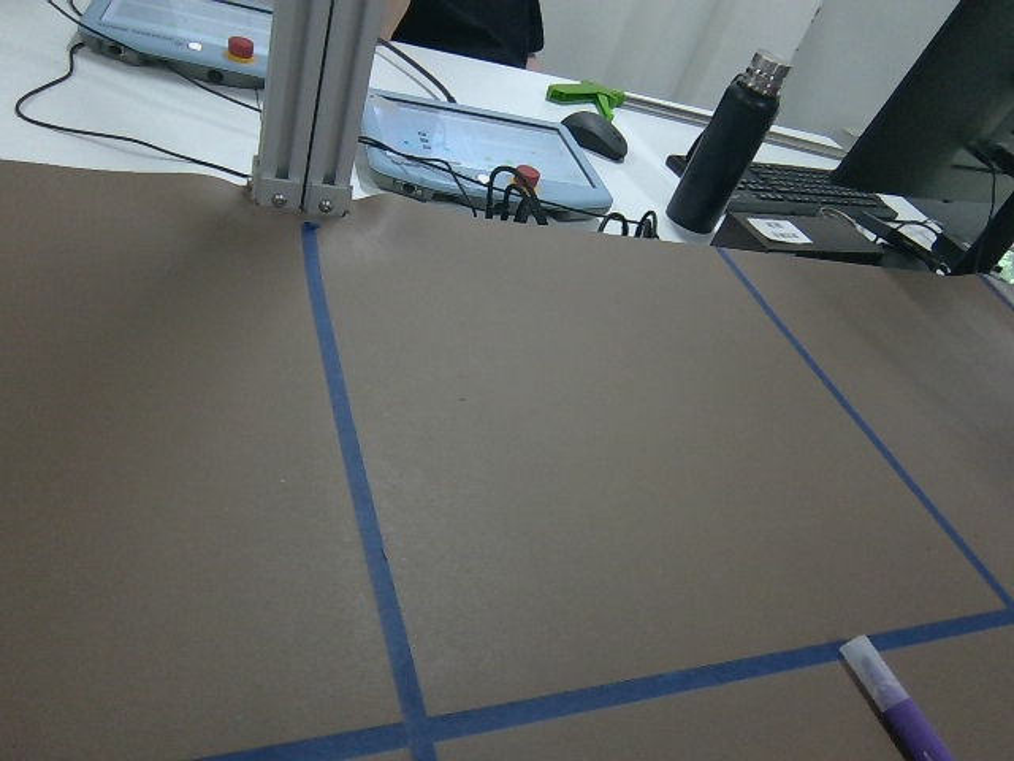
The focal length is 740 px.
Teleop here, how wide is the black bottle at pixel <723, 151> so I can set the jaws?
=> 6.9 centimetres
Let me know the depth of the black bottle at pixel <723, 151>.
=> 92.3 centimetres
